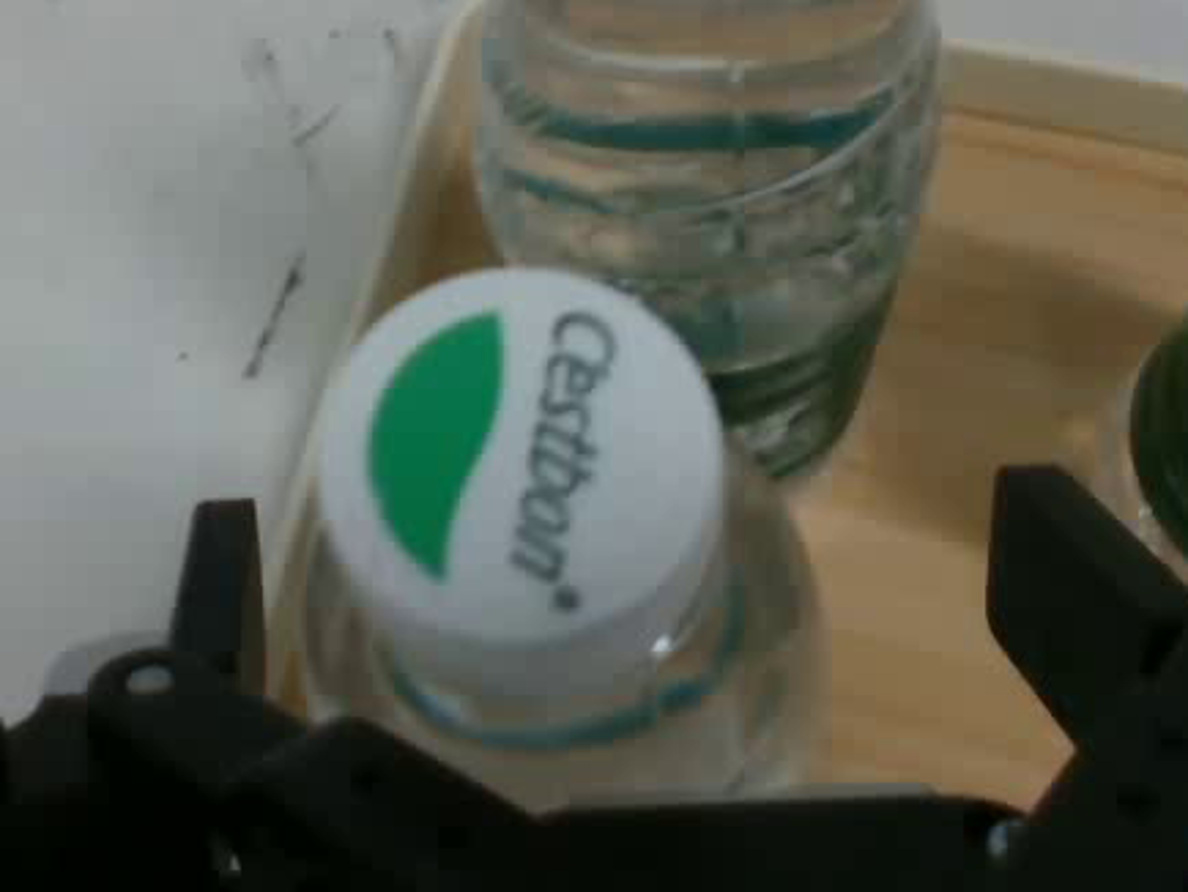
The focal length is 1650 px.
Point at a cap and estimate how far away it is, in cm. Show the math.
Pixel: (524, 452)
Edges: (522, 272), (522, 696)
Size in pixels = 696 − 272 = 424 px
Real size ≈ 3.4 cm
Depth = focal length × real size ÷ size in pixels = 1650 × 3.4 ÷ 424 = 13.2 cm
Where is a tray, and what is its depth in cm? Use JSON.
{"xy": [1071, 242], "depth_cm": 32.8}
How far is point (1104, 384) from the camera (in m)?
0.317
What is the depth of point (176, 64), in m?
0.376
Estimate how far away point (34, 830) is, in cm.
13.2
